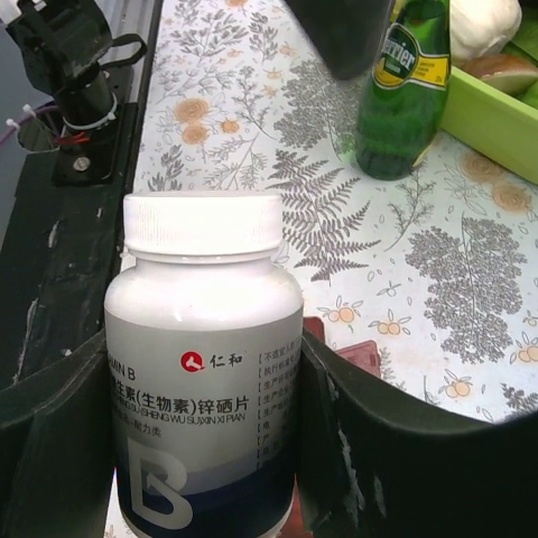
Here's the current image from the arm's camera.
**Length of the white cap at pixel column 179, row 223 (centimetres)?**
Approx. 3.6cm.

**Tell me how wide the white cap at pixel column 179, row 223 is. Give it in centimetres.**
Approx. 1.4cm.

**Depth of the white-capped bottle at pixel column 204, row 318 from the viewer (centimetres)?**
Approx. 9.2cm.

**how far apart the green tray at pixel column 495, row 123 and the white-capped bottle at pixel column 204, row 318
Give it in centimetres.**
Approx. 37.2cm.

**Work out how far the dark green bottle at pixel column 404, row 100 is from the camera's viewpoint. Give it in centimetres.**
Approx. 33.3cm.

